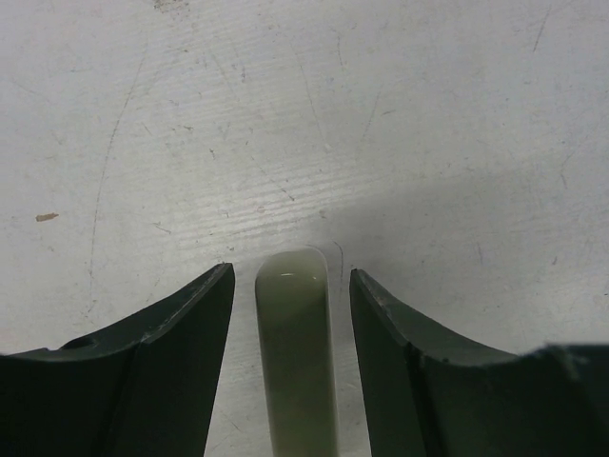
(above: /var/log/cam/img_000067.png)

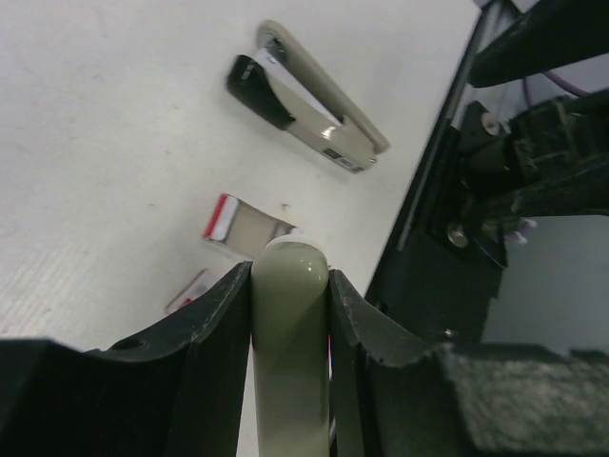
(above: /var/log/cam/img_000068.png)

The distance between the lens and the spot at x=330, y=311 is 12 cm.
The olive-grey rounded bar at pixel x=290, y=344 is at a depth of 13 cm.
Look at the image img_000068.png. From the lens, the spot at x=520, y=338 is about 44 cm away.
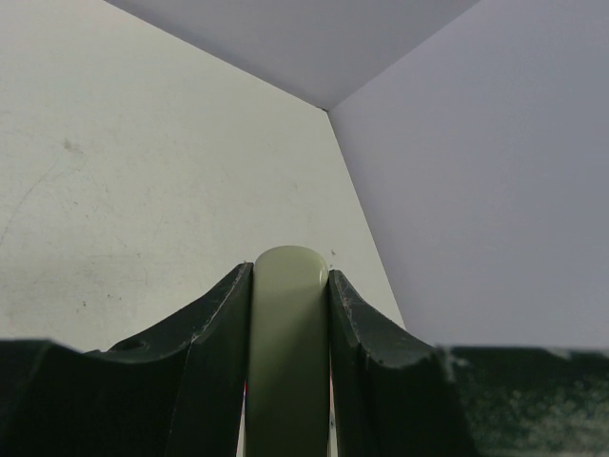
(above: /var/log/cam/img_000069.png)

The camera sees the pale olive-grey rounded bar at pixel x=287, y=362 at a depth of 12 cm.
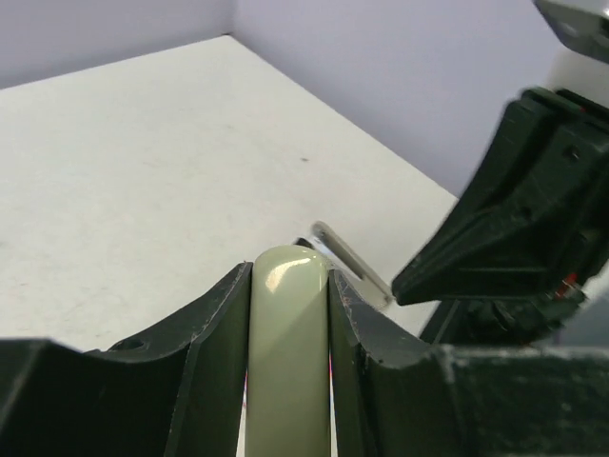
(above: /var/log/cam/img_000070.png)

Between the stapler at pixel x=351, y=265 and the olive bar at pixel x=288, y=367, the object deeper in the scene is the stapler.
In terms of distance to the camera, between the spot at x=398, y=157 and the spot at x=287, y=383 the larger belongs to the spot at x=398, y=157.
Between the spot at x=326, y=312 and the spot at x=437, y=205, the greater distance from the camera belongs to the spot at x=437, y=205.
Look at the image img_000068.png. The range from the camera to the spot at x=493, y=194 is 40 cm.
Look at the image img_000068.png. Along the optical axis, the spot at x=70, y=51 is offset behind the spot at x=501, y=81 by 11 cm.
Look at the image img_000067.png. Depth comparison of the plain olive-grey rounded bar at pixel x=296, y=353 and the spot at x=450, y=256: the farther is the spot at x=450, y=256.
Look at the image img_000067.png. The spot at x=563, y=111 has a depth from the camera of 18 cm.
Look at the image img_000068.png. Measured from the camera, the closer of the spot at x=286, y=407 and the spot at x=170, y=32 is the spot at x=286, y=407.
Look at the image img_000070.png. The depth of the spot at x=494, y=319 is 44 cm.
